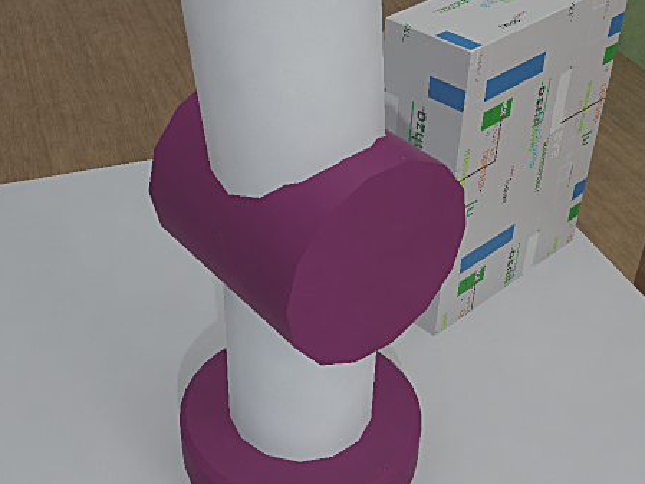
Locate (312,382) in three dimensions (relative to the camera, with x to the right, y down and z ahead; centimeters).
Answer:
(-0.5, 7.2, 48.0)

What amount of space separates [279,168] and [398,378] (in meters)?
0.21

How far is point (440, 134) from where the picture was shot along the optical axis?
1.854 ft

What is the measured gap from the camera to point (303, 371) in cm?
47.3

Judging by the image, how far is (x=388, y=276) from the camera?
43.5 cm

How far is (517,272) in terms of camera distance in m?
0.70

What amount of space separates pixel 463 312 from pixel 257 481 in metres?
0.22

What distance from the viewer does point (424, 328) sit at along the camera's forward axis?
0.65 m

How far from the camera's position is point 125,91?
2.66 metres

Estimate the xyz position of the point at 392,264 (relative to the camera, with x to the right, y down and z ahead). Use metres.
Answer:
(0.032, 0.011, 0.433)

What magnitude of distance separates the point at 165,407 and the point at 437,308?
191mm

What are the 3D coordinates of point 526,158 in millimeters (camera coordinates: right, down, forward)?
(134, -55, 626)

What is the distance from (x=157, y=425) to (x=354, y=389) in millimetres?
147

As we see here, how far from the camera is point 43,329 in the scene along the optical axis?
2.114ft

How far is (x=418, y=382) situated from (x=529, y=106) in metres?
0.19

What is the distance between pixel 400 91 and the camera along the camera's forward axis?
1.885ft

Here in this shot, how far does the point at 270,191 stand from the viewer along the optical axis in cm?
40.7
